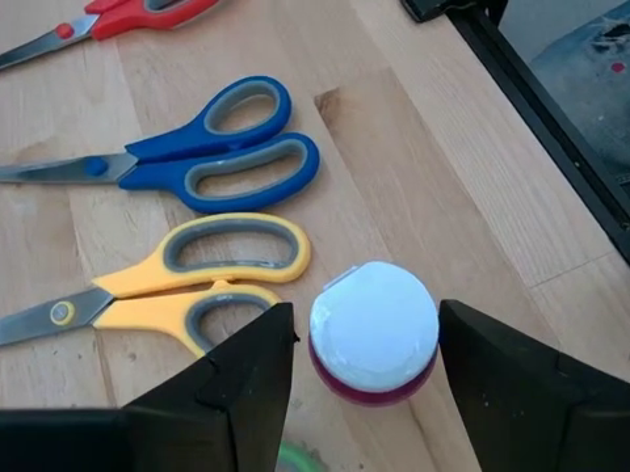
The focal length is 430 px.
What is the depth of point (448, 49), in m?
0.23
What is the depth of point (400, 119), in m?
0.22
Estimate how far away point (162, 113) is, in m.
0.23
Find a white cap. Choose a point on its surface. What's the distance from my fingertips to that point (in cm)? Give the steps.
Where the fingertips would meet: pixel (363, 315), depth ≈ 11.0 cm
White cap: pixel (374, 327), depth ≈ 8.5 cm
Ahead = object depth − fingertip depth = 8.5 − 11.0 = -2.5 cm
Right of the fingertips ≈ 0.0 cm
Down from the fingertips ≈ -0.2 cm
Straight-line distance = √(ahead² + right² + down²) = √((-2.5)² + 0.0² + (-0.2)²) = 2.5 cm
